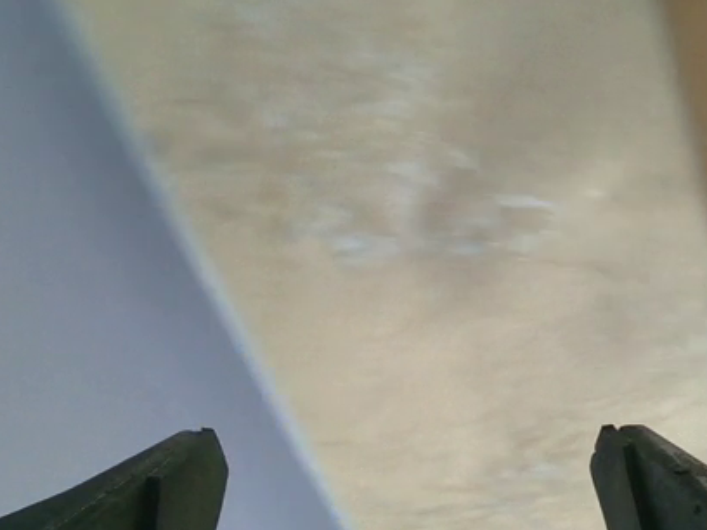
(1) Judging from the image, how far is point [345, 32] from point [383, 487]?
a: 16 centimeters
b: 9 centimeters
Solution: a: 16 centimeters
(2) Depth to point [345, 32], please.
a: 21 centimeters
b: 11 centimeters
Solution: a: 21 centimeters
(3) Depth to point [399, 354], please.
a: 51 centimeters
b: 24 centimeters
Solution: b: 24 centimeters
